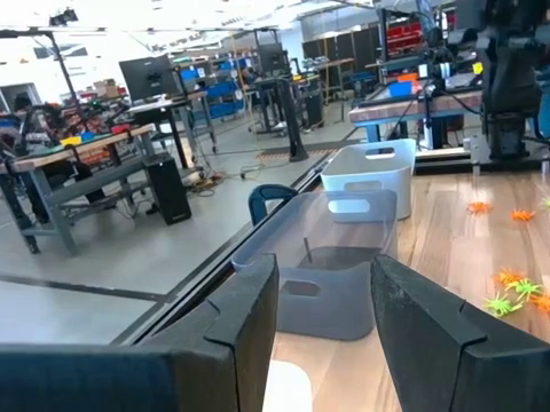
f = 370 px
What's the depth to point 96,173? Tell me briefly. In this image, the depth of point 96,173 is roughly 3.28 m.
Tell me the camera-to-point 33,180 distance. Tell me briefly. Relative to the camera, point 33,180 sits at a depth of 2.94 m.
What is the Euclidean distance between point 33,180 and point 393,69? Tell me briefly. The distance separating point 33,180 and point 393,69 is roughly 2.86 m.
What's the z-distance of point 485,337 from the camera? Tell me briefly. Point 485,337 appears at a camera distance of 0.06 m.
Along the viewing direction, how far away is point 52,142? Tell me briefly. The distance between the lens and point 52,142 is 3.20 m.
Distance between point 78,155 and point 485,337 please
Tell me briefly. The distance of point 78,155 from point 485,337 is about 3.49 m.
